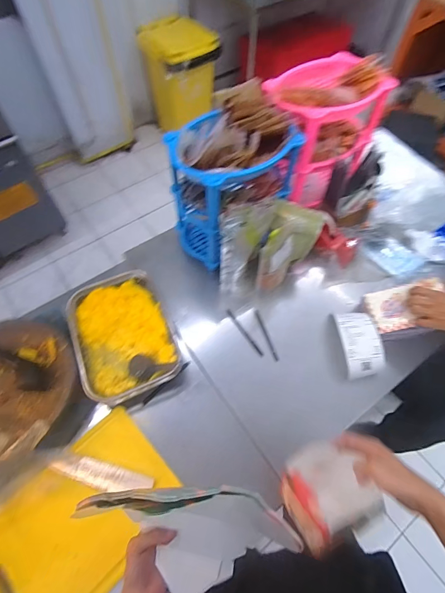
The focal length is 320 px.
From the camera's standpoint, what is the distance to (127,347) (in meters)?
0.76

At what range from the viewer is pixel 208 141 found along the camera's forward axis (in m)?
0.64

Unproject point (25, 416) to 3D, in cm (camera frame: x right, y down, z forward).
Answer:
(-39.0, 23.8, 64.1)

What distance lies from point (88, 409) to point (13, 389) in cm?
15.5

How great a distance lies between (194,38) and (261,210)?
1.79 meters

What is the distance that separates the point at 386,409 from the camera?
1479 millimetres

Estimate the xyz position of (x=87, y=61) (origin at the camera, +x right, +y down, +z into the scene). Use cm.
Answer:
(-73.8, -128.3, 176.9)

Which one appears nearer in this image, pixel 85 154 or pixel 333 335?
pixel 333 335

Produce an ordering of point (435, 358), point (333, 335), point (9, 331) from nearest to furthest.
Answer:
point (9, 331)
point (333, 335)
point (435, 358)

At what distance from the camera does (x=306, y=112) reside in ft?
2.24

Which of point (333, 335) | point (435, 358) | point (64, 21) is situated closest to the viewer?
point (333, 335)

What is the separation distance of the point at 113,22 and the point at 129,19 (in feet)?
0.58

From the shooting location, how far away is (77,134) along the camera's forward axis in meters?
2.04

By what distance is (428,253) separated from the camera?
894mm

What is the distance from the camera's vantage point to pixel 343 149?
2.802 feet

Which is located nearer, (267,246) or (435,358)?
(267,246)

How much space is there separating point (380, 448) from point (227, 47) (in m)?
2.35

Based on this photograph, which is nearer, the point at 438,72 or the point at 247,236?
the point at 247,236

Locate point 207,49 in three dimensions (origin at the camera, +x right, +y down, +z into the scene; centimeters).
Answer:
(-8.9, -148.3, 194.8)

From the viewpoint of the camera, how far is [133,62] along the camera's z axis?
79.08 inches

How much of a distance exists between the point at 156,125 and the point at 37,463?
2.43 metres

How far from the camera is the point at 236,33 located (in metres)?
1.96

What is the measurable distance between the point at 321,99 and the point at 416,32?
182.0 cm
